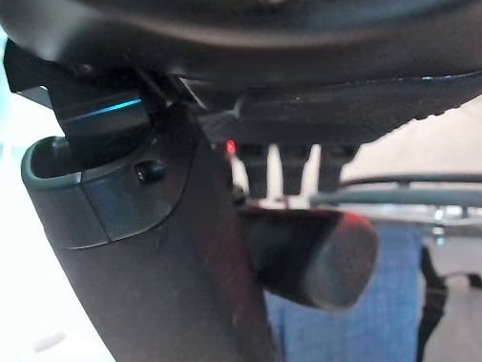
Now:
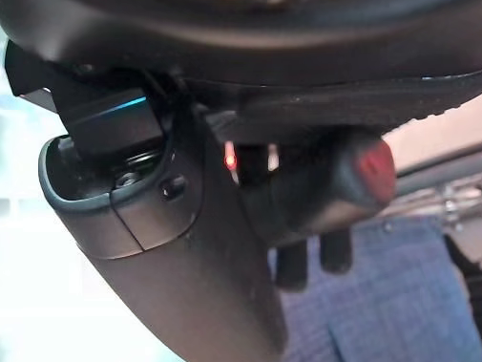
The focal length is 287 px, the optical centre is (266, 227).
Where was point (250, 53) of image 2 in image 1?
on the gripper
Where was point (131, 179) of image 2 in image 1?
moved
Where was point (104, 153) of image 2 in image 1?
on the gripper
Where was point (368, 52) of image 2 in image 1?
on the gripper
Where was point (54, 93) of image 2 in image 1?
on the gripper
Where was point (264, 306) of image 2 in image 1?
on the gripper
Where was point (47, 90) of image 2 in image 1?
on the gripper
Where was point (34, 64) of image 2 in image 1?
on the gripper
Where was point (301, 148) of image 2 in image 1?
on the gripper
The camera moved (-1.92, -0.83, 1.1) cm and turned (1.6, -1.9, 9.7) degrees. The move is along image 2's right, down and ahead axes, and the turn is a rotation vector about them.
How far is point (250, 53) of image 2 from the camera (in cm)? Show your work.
In image 1: it moves with the camera, so can't triangulate
Estimated depth ≈ 4.2 cm
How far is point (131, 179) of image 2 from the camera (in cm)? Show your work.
In image 1: it moved, so can't triangulate
Estimated depth ≈ 5.2 cm
